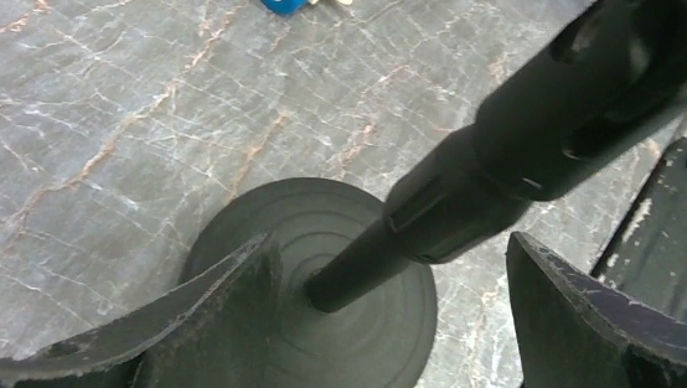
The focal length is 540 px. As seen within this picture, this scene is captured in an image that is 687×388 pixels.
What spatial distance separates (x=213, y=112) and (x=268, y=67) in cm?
3.8

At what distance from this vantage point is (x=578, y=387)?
0.088 meters

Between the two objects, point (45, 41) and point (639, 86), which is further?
point (45, 41)

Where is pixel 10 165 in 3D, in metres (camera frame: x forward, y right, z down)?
(0.219, -0.127, -0.011)

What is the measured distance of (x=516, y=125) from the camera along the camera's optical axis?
0.280 feet

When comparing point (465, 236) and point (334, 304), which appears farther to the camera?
point (334, 304)

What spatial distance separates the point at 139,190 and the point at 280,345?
8.7 cm

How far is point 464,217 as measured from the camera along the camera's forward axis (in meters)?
0.109

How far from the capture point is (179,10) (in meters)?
0.268

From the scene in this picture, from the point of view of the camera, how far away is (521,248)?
12.9cm

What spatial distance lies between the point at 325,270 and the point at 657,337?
13.1cm

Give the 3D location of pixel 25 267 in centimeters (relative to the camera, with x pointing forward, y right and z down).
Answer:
(20.8, -11.5, 2.6)

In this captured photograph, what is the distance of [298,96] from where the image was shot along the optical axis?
0.272 m

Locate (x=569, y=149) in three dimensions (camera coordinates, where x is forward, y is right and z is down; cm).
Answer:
(8.0, 3.5, -0.7)

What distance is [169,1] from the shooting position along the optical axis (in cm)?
26.9

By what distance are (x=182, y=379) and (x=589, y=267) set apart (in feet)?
0.862

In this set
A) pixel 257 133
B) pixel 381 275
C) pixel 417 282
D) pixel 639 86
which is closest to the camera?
pixel 639 86

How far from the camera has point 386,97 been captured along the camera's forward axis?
0.289m

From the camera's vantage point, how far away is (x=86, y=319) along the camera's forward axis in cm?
20.7

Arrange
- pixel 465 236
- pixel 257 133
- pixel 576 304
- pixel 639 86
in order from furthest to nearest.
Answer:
1. pixel 257 133
2. pixel 465 236
3. pixel 576 304
4. pixel 639 86

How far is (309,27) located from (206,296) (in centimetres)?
21.7

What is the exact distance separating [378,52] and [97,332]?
9.48 inches

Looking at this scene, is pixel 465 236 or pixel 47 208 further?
pixel 47 208
